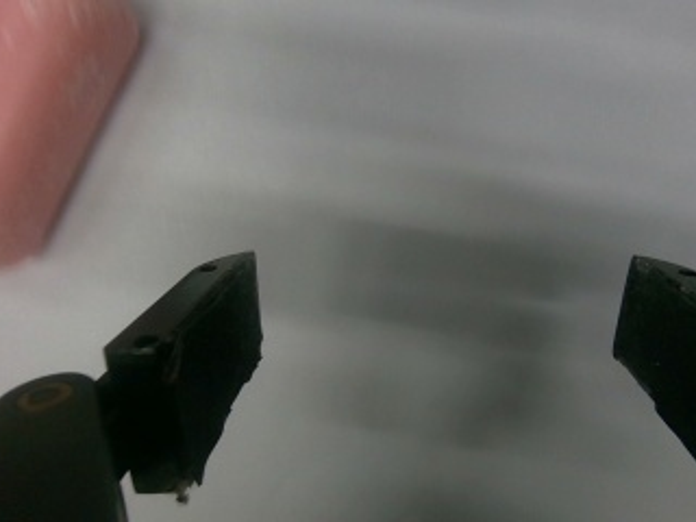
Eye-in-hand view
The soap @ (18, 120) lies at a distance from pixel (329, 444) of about 11.0 centimetres.
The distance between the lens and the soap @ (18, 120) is 11.4 centimetres.
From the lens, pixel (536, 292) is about 12.8 centimetres away.
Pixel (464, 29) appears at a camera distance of 13.2 centimetres.
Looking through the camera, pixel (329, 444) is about 13.4 centimetres away.
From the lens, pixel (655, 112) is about 12.5 centimetres away.
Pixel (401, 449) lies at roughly 13.1 centimetres from the camera.
